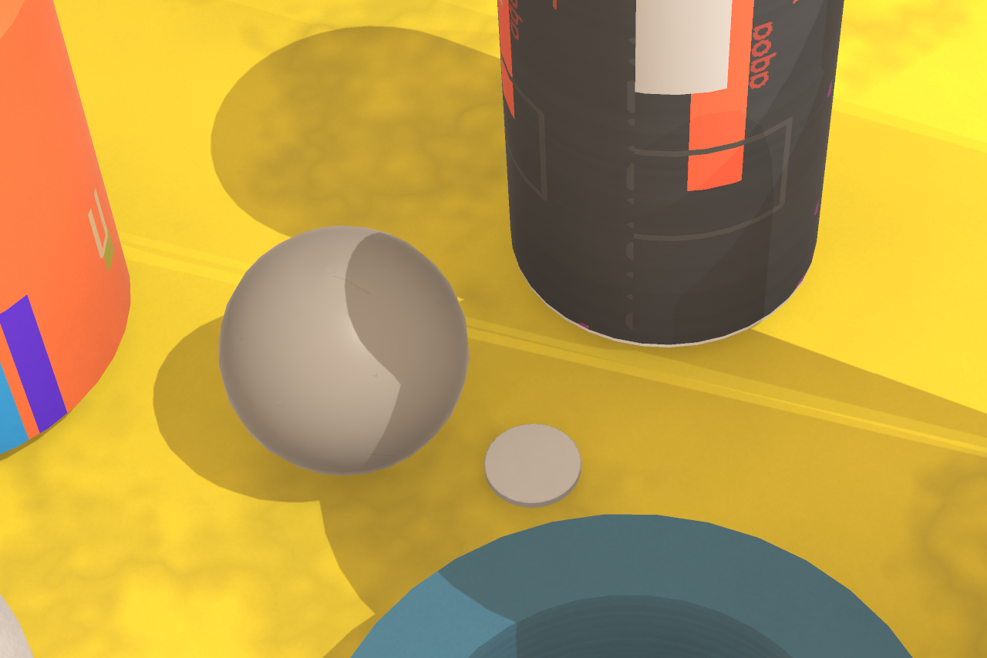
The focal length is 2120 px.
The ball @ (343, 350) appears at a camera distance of 15.4 inches.
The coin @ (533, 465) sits 16.7 inches from the camera.
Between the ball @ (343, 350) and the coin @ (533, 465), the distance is 2.1 inches.
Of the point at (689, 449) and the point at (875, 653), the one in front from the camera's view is the point at (875, 653).
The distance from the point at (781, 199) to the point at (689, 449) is 2.1 inches.
